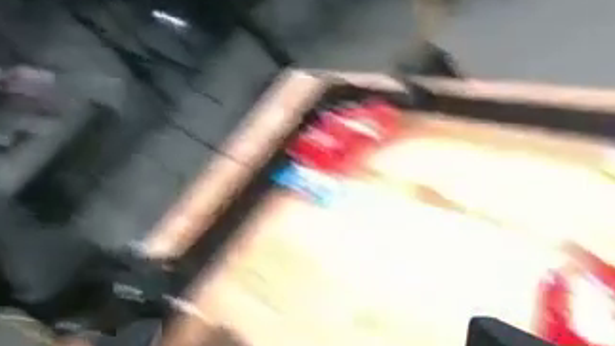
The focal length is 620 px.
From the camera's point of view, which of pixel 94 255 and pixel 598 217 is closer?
pixel 598 217

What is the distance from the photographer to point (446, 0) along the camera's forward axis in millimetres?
2754

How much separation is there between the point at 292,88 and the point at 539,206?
0.47m

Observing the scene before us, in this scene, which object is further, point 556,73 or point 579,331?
point 556,73

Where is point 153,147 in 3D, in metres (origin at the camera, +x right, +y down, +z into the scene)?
(-0.940, -0.152, 3.723)

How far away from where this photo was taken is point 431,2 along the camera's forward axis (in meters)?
2.81

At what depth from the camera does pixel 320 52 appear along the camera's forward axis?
3209 mm

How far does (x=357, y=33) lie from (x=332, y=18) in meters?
0.38

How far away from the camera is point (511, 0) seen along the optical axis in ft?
7.96

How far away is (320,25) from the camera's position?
344.4 centimetres

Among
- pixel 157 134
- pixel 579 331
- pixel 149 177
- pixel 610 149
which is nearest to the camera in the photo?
pixel 579 331

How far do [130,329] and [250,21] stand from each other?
9.212 ft

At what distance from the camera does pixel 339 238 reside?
0.60 m

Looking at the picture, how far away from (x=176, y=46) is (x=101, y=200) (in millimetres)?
1020

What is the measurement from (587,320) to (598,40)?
70.29 inches

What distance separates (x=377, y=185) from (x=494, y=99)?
0.434ft

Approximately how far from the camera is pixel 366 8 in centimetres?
320.9

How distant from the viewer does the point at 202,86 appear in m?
3.83

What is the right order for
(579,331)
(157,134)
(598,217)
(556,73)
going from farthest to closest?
(157,134)
(556,73)
(598,217)
(579,331)

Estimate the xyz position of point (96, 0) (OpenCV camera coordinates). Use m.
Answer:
(-1.156, -0.934, 3.389)

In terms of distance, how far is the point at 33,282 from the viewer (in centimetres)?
59.0

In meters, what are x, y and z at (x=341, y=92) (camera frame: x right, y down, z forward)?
(0.040, -0.096, 0.766)
